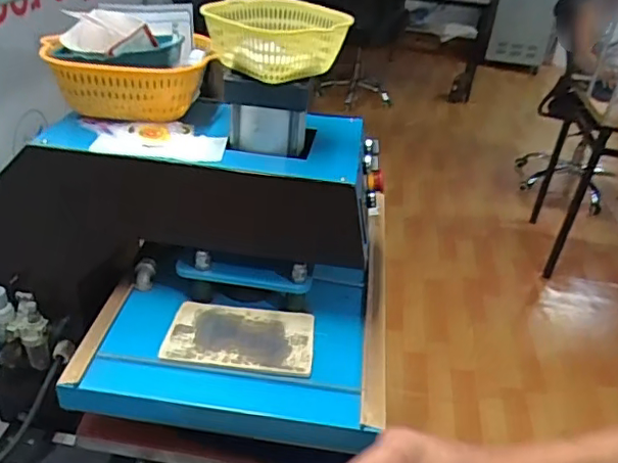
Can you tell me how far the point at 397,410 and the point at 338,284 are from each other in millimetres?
1079

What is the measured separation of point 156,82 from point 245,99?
130mm

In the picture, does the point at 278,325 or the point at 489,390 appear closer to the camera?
the point at 278,325

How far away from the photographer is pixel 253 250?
885 millimetres

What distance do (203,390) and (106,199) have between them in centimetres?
29.9

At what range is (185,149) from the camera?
0.785m

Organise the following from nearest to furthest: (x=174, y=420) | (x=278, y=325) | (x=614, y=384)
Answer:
(x=174, y=420), (x=278, y=325), (x=614, y=384)

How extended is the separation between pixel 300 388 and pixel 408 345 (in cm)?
135.9

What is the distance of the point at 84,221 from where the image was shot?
2.736ft

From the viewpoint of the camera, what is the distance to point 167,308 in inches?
33.41

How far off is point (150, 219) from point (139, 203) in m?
0.031

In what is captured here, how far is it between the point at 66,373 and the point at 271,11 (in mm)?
591

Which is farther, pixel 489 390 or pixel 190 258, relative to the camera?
pixel 489 390

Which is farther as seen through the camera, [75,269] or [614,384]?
[614,384]

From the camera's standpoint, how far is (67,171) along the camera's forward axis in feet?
2.552

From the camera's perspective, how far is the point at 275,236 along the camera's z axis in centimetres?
86.3

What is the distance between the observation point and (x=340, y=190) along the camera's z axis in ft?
2.498

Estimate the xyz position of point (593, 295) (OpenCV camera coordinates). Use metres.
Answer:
(1.139, 0.258, 2.372)

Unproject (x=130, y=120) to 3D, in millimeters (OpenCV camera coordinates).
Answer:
(-254, -158, 826)

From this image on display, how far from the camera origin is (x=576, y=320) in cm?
225.0

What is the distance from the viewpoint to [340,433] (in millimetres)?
705

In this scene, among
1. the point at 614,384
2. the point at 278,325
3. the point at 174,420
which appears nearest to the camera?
the point at 174,420

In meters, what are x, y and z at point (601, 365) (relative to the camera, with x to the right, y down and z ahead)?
(1.032, 0.474, 2.091)
